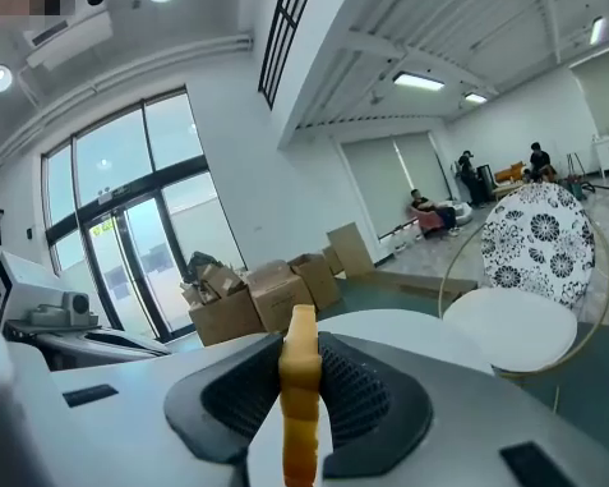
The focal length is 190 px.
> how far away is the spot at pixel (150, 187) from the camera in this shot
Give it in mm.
About 2561 millimetres
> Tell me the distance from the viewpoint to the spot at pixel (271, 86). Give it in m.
About 2.549 metres
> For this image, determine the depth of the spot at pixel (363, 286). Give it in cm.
About 248.0 centimetres
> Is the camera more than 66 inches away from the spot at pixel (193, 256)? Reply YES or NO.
YES
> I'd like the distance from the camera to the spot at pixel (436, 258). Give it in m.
About 2.708 metres
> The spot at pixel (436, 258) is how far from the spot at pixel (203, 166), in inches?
About 159.6 inches
